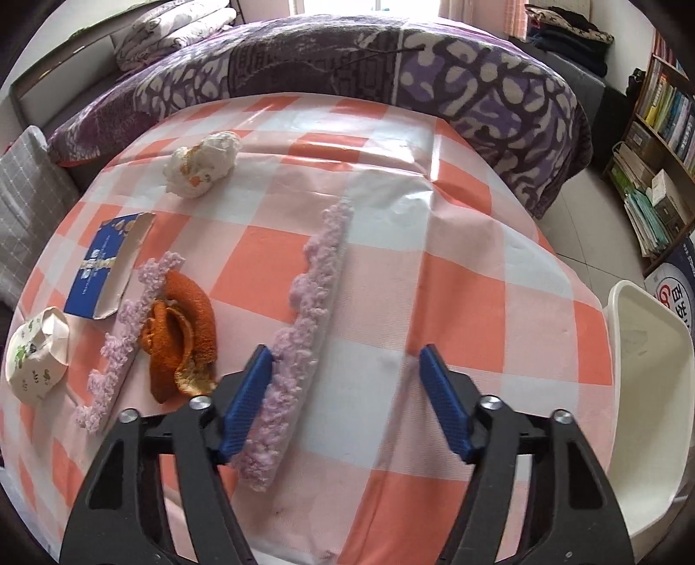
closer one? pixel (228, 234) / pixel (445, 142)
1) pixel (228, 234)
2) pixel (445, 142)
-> 1)
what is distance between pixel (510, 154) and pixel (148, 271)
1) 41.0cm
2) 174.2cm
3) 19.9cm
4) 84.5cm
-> 1)
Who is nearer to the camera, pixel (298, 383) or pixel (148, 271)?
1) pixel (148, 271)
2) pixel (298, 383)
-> 2)
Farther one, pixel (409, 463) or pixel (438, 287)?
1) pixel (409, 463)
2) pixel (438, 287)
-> 2)
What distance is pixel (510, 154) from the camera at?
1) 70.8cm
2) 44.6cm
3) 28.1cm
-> 3)
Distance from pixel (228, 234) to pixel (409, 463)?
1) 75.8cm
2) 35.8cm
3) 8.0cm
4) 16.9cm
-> 4)
